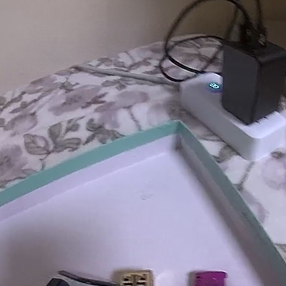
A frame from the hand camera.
### camera to the black charger at (243, 102) distance pls
Use m.
0.206 metres.

### Calculate the distance from the surface at (13, 208) to the black charger at (243, 102). Use m.
0.219 metres.

### Is the surface at (145, 55) in excess of 0.2 metres from the lens? Reply YES or NO.
YES.

### How far back from the lens is the teal-rimmed white tray at (54, 176) in m?
0.218 metres.

### Looking at this photo, what's the depth of the surface at (127, 19) in m?
0.453 metres.

